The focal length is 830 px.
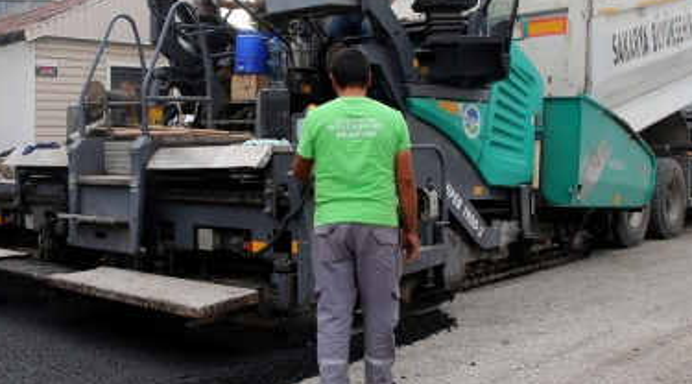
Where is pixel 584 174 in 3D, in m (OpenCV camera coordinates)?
(2.02, -0.16, 7.36)

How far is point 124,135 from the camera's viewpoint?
5.23 metres

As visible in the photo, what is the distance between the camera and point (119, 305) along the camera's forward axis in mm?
5817

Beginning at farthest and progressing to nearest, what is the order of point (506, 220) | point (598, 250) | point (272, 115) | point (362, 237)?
point (598, 250), point (506, 220), point (272, 115), point (362, 237)

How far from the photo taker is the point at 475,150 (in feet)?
19.5

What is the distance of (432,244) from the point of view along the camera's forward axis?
17.0ft

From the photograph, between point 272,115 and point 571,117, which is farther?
point 571,117

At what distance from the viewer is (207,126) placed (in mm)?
5773

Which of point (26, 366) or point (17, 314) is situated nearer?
point (26, 366)

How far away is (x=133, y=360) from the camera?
4442mm

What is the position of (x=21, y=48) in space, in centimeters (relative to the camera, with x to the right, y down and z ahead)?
(-528, -233, 1294)

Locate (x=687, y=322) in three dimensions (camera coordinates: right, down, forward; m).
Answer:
(2.18, 0.83, 5.67)

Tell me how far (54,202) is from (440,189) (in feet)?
8.69

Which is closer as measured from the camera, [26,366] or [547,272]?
[26,366]

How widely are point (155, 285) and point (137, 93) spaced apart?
230 cm

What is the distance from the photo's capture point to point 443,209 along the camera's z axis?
527cm

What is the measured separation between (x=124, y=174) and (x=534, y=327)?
9.16ft

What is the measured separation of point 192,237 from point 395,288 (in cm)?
151

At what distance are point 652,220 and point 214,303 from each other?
705 cm

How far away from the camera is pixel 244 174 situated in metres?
4.49

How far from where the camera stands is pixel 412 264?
4.87 meters

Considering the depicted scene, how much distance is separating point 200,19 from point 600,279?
4.03 metres

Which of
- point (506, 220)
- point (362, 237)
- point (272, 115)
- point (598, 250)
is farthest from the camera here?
point (598, 250)
